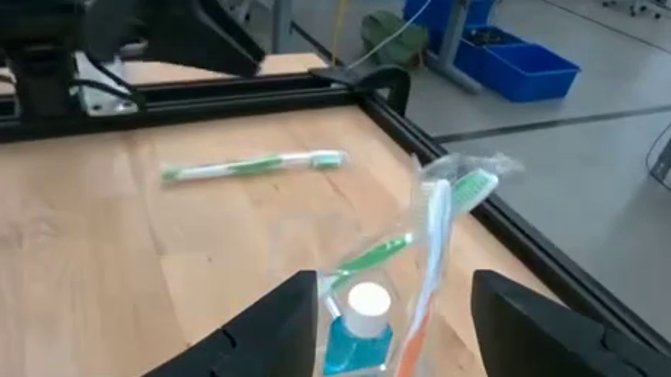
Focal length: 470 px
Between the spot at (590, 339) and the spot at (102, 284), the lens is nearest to the spot at (590, 339).
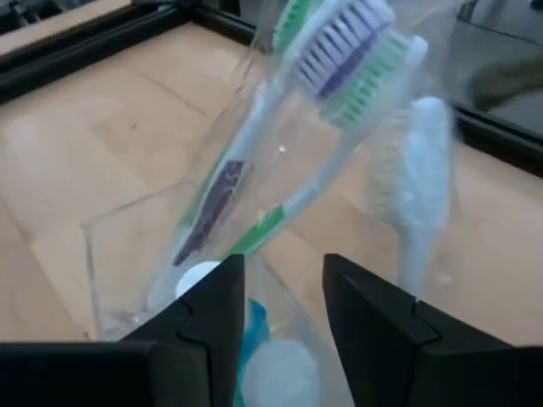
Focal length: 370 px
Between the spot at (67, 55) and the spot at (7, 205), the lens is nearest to the spot at (7, 205).
